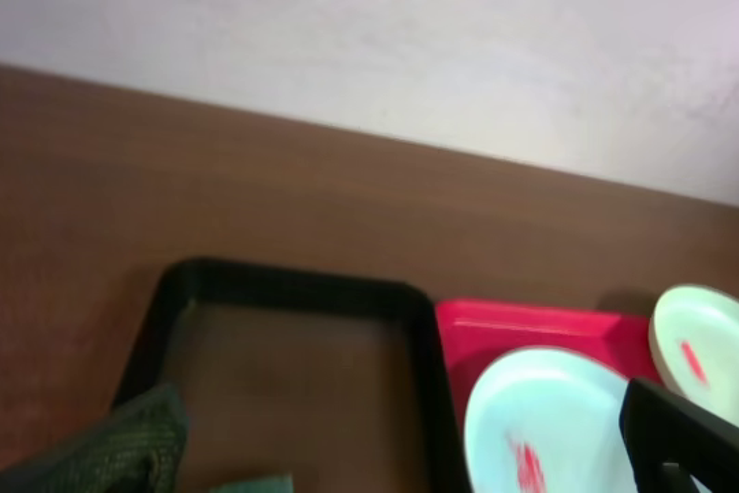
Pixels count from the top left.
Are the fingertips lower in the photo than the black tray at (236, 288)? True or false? True
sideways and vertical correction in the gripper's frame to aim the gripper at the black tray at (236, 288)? 12.3 centimetres left, 9.6 centimetres down
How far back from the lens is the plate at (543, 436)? Approximately 31.8 centimetres
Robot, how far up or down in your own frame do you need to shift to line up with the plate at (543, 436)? 19.0 centimetres down
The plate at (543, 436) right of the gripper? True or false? True
